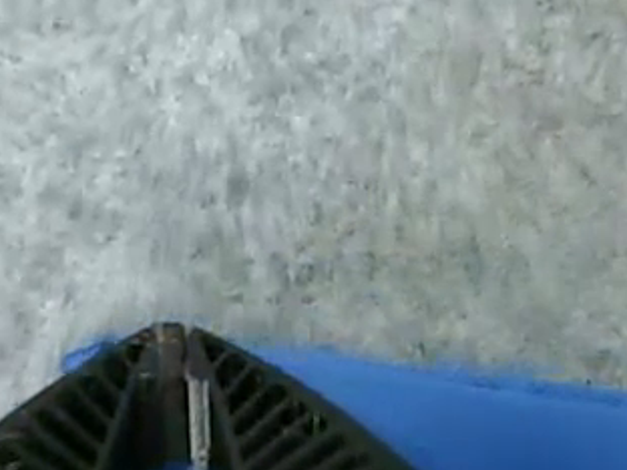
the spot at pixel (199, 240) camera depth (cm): 13.5
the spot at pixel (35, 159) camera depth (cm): 12.9
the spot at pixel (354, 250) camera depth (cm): 13.9
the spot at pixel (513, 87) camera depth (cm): 14.1
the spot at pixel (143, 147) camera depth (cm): 13.2
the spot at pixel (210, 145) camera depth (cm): 13.4
